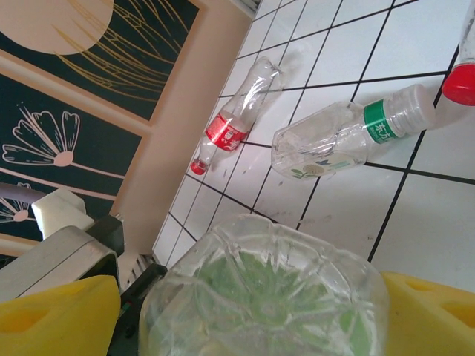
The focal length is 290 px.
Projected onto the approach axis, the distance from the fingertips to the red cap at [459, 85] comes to 15.7cm.
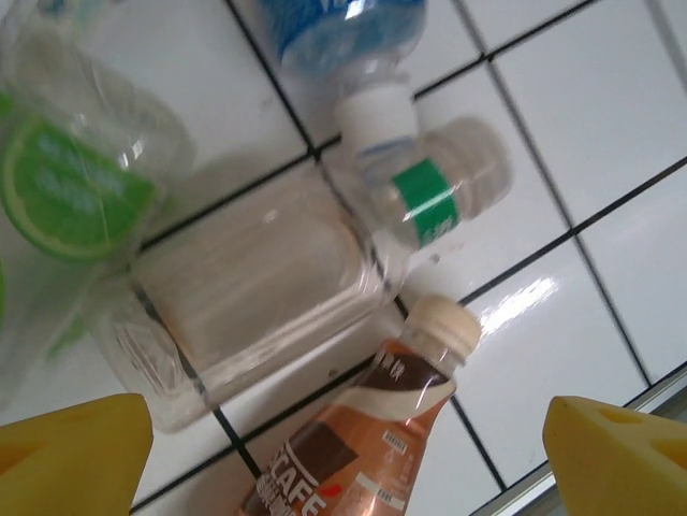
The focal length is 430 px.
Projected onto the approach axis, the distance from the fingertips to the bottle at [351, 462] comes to 3.9cm.
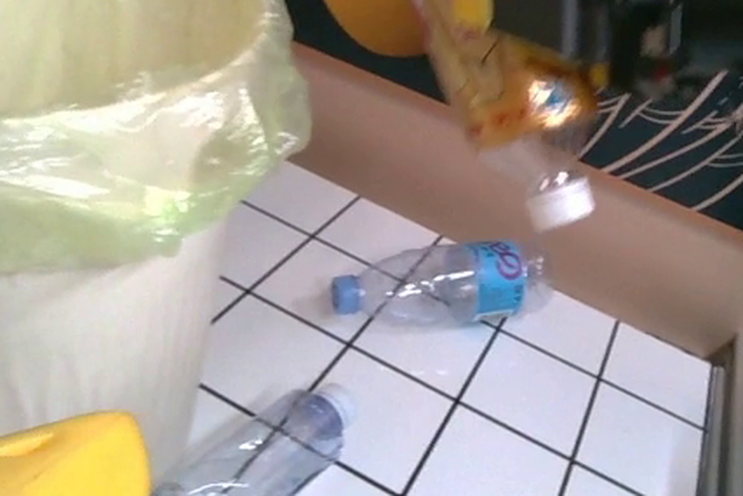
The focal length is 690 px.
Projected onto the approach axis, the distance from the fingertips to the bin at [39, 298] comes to 13.5cm.
